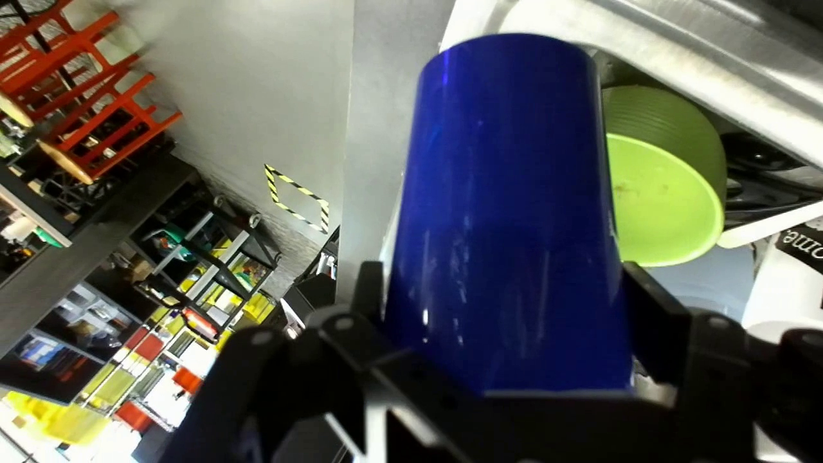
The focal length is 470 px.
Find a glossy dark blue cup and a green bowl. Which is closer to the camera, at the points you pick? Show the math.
Glossy dark blue cup: at (504, 304), depth ≈ 12.2 cm
Green bowl: at (667, 158), depth ≈ 30.6 cm
Compare the depths: 12.2 < 30.6
Answer: glossy dark blue cup
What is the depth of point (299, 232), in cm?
299.3
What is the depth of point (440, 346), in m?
0.123
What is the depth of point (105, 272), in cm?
305.9
